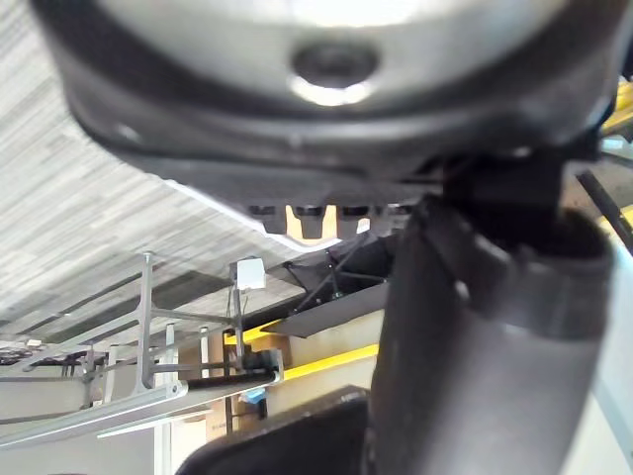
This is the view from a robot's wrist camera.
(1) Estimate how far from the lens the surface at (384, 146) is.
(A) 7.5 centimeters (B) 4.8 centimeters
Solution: (B) 4.8 centimeters
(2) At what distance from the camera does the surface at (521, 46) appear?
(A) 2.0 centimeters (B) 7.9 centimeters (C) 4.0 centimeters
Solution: (C) 4.0 centimeters
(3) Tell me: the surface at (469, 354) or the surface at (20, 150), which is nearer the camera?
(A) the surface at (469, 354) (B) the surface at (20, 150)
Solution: (A) the surface at (469, 354)
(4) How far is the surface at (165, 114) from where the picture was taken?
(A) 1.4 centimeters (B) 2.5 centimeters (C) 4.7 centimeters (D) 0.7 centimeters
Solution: (C) 4.7 centimeters
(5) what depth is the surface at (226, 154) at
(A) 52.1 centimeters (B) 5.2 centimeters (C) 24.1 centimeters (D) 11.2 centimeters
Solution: (B) 5.2 centimeters
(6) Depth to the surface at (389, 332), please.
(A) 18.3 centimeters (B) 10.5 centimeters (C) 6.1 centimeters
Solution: (C) 6.1 centimeters
